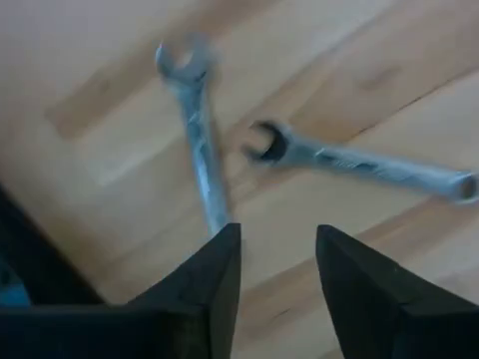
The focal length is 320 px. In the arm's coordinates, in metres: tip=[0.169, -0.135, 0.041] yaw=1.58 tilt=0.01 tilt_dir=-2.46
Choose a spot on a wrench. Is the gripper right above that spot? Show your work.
Wrench: pixel (292, 150)
Spot straight below the gripper: (272, 186)
Offset right in the picture: about 0.009 m
Offset up in the picture: about 0.018 m
Picture right, in the arm's axes = (cos(yaw), sin(yaw)) = (cos(1.58), sin(1.58)) = (-0.009, 1.000)
Picture up, in the arm's axes = (-sin(yaw), cos(yaw)) = (-1.000, -0.009)
Move = offset right * picture right + offset up * picture up = 0.009 * (-0.009, 1.000) + 0.018 * (-1.000, -0.009) = (-0.018, 0.009) m
Goal = tip + move = (0.169, -0.135) + (-0.018, 0.009) = (0.151, -0.126) m
Distance to move = sqrt((-0.018)^2 + 0.009^2) = 0.02012 m
Lined up (within 0.02 m)? 0.02012 >= 0.02, so no
